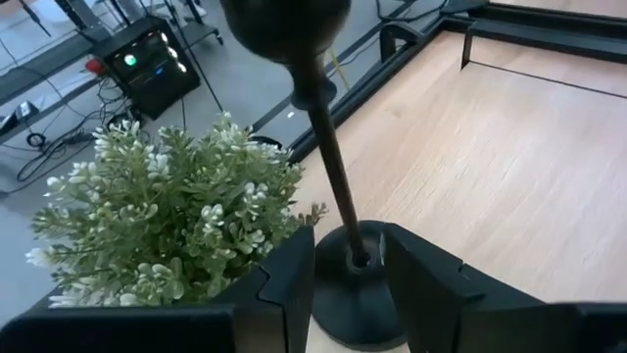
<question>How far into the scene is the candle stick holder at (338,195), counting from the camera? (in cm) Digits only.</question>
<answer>11</answer>
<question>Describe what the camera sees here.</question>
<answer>A dark stand with a thin stem and a round base is between the black gripper fingers, above a light wood surface. A leafy plant with pale tips is to the left. Behind it are cables and a black box with small lights on a grey floor area.</answer>
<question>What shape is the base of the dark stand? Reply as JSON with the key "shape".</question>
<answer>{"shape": "round"}</answer>
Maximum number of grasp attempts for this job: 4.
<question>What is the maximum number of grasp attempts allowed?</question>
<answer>4 attempts</answer>
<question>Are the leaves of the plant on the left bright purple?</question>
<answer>No, the leaves are green with whitish tips.</answer>
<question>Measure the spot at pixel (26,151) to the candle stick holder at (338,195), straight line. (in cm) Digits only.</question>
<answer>298</answer>
